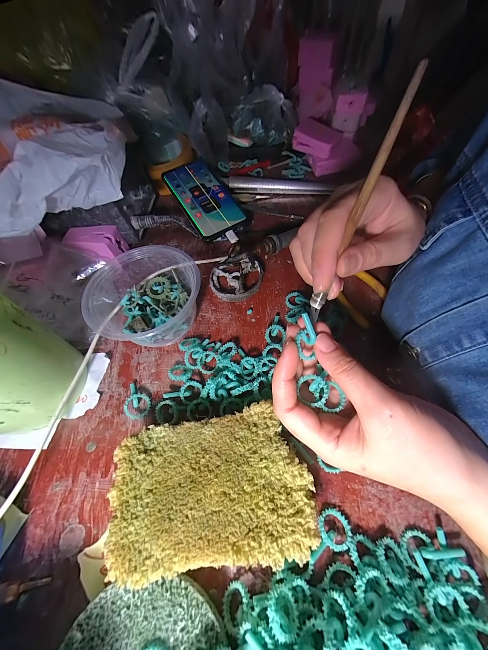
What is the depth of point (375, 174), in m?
0.15
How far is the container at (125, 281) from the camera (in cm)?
25.9
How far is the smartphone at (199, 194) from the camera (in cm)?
36.1
